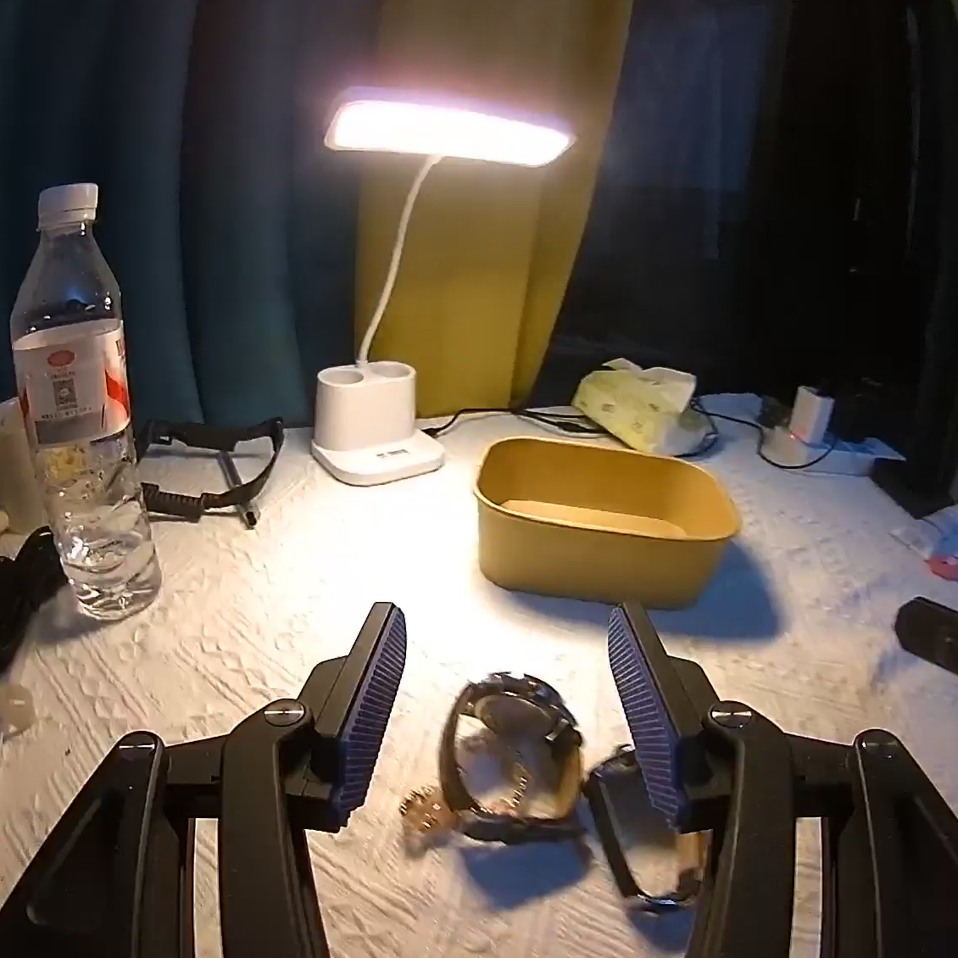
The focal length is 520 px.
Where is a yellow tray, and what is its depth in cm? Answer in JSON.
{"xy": [614, 509], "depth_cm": 39.5}
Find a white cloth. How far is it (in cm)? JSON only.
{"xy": [788, 632], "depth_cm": 32.1}
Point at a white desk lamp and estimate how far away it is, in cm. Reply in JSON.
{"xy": [369, 440], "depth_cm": 43.6}
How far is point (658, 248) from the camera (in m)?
0.665
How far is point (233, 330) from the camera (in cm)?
41.6
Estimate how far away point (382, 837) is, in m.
0.162
